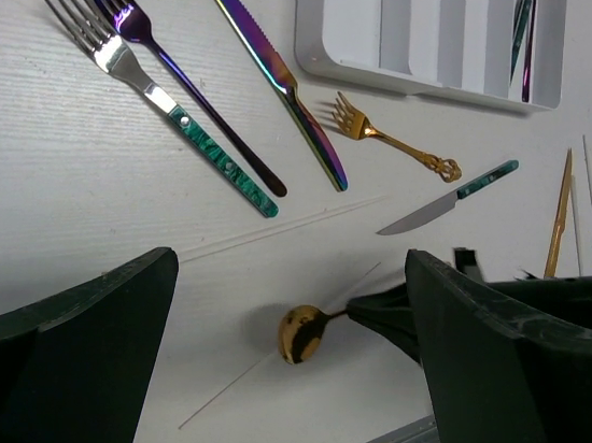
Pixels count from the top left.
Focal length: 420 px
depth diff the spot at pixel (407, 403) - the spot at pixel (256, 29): 13.6cm.
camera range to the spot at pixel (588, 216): 63.4cm.
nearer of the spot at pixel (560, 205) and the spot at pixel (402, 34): The spot at pixel (402, 34).
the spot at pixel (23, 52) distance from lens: 25.5cm.
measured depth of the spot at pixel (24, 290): 27.0cm.
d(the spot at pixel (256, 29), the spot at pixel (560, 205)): 50.0cm.
